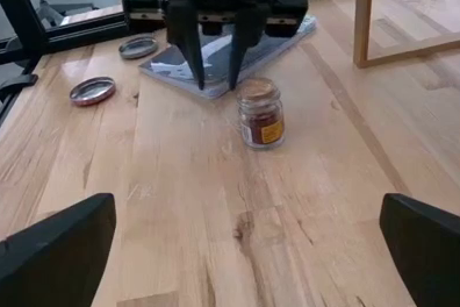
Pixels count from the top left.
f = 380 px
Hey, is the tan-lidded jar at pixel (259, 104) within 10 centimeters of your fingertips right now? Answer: no
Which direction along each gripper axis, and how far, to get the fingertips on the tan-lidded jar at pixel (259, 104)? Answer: right 2.6 centimeters / down 2.4 centimeters / forward 22.7 centimeters
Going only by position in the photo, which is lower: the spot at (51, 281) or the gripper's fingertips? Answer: the spot at (51, 281)
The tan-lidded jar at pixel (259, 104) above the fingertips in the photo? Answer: yes
